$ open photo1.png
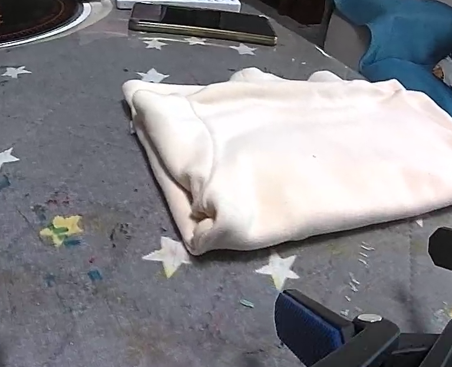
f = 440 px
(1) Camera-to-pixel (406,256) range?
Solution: approximately 251 mm
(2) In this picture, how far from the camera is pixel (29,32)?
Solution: approximately 423 mm
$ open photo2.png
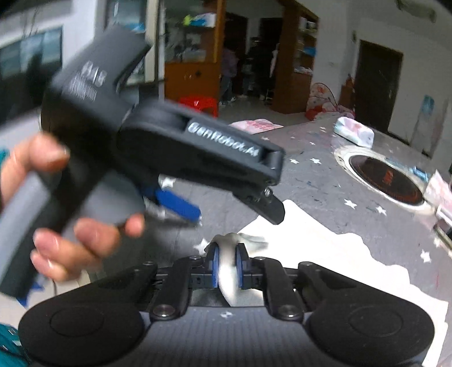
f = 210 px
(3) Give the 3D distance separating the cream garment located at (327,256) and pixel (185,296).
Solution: approximately 187 mm
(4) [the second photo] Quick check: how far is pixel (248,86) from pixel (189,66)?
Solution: approximately 2981 mm
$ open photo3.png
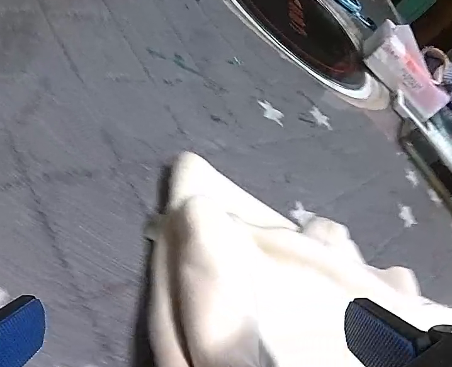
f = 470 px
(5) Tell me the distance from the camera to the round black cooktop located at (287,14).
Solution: approximately 513 mm
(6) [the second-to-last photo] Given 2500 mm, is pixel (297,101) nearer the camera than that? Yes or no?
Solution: no
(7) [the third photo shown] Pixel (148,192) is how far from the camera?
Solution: approximately 227 mm
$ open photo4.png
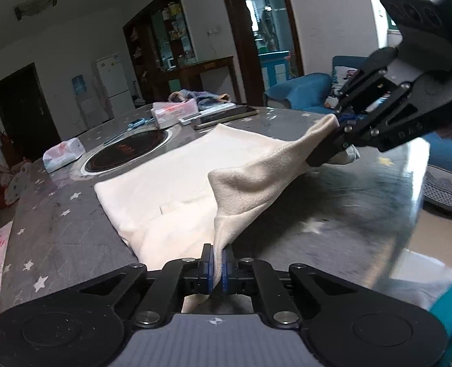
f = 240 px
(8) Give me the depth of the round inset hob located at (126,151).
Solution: approximately 551 mm
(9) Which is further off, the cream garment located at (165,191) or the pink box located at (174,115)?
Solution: the pink box
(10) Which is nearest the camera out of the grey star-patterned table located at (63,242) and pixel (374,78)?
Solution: pixel (374,78)
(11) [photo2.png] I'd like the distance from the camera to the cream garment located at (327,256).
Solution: approximately 199 mm
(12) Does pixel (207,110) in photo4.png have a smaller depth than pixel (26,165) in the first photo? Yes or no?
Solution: no
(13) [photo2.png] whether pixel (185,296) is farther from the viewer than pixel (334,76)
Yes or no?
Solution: no
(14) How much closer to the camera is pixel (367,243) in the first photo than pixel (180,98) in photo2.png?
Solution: 1721 mm
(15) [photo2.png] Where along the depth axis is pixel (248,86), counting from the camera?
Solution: approximately 4563 mm
